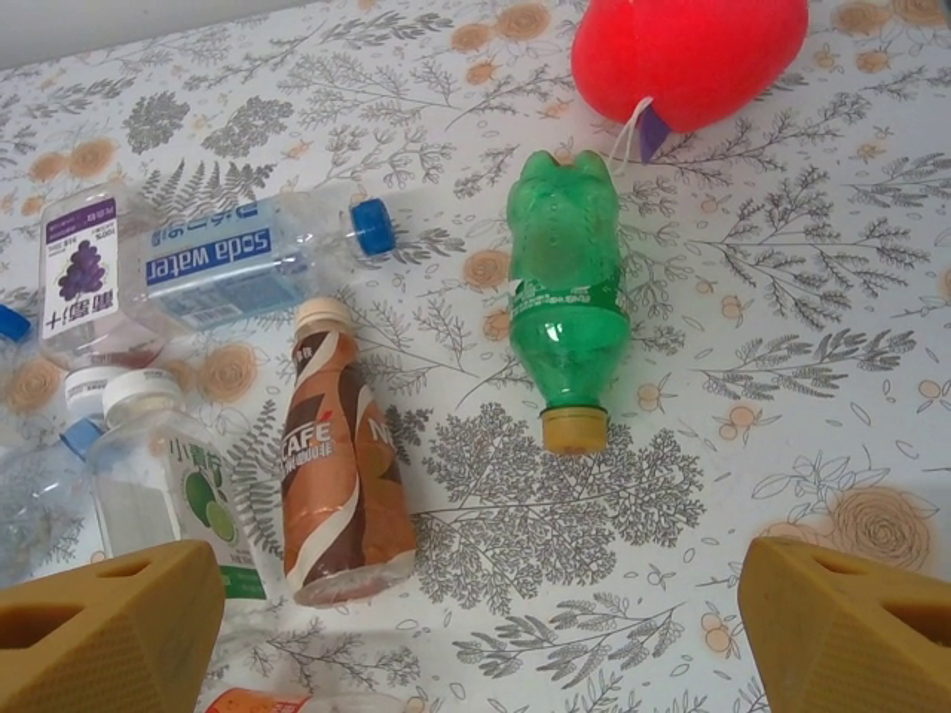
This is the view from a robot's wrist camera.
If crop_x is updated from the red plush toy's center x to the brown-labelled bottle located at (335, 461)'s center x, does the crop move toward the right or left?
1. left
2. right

1.

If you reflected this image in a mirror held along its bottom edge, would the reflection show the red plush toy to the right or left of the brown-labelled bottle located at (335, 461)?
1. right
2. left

1.

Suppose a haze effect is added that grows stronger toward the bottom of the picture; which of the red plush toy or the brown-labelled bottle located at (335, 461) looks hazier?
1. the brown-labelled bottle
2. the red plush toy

1.

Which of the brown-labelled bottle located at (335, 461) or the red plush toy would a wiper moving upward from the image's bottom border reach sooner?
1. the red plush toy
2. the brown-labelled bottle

2.

